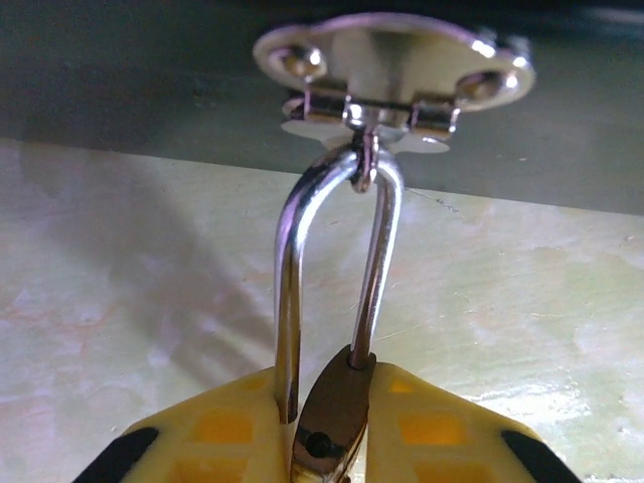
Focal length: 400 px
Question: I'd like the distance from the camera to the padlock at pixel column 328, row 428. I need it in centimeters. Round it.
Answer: 8 centimeters, roughly.

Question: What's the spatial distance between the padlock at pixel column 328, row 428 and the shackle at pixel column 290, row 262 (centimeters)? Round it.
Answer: Roughly 4 centimeters in a straight line.

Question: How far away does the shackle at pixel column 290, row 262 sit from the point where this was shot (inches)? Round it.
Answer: The depth is 3 inches.

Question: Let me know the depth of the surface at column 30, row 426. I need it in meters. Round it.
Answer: I'd estimate 0.12 meters.

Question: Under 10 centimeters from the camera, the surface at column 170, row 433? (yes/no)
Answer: Yes

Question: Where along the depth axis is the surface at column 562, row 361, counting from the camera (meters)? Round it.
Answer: Somewhere near 0.11 meters.

